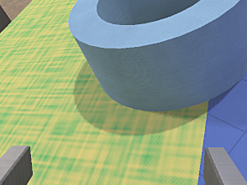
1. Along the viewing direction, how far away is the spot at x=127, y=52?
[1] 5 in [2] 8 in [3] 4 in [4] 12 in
[1] 5 in
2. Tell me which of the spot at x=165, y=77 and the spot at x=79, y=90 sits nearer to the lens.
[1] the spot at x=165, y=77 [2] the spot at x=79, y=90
[1] the spot at x=165, y=77
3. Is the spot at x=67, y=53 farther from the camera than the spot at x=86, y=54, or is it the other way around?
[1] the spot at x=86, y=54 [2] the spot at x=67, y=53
[2] the spot at x=67, y=53
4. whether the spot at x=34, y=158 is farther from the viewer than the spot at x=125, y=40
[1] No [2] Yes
[2] Yes
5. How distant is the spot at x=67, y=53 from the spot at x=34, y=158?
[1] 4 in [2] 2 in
[1] 4 in
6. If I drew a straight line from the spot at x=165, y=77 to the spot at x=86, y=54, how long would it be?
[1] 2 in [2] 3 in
[1] 2 in
